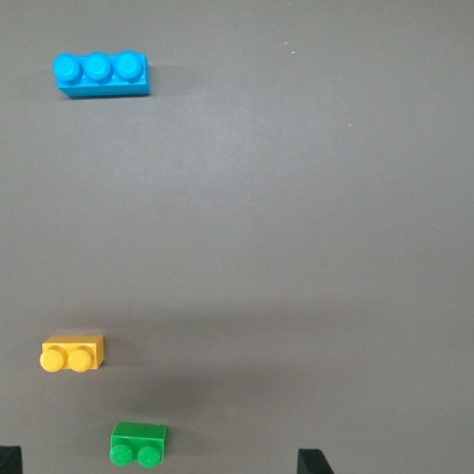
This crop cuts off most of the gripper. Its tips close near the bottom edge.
Aligning with the blue three-stud brick @ (101, 73). Lateral correction? Vertical correction?
(a) right: 8.2 cm, then down: 24.7 cm
(b) left: 8.2 cm, then up: 24.7 cm
(c) left: 8.2 cm, then down: 24.7 cm
(d) right: 8.2 cm, then up: 24.7 cm

b

Find: distance between gripper tips and the green two-stud brick @ (138, 444).
(a) 83.8 cm
(b) 177.6 cm
(c) 39.6 cm
(d) 18.7 cm

c

Along the approach axis only, how far from the fingertips to the blue three-stud brick @ (101, 73)?
(a) 138.4 cm
(b) 67.6 cm
(c) 33.0 cm
(d) 16.1 cm

c

To get my fingers lined up with the yellow block, which way and how far do I move sideways?
(a) left: 12.2 cm
(b) right: 12.2 cm

a

